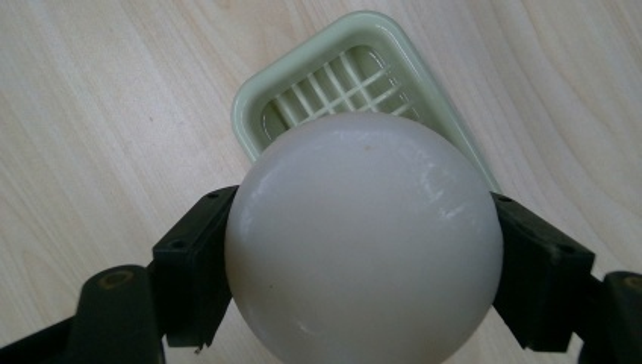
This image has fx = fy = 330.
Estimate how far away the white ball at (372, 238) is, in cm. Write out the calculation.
True size ≈ 6.3 cm
Opposite edges: (227, 238), (500, 238)
Size in pixels = 500 - 227 = 273 px
Depth = focal length × true size / size in pixels = 330 × 6.3 / 273 = 7.6 cm
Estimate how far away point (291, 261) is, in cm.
7.2
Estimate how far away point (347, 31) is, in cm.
13.8
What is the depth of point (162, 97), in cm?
17.7
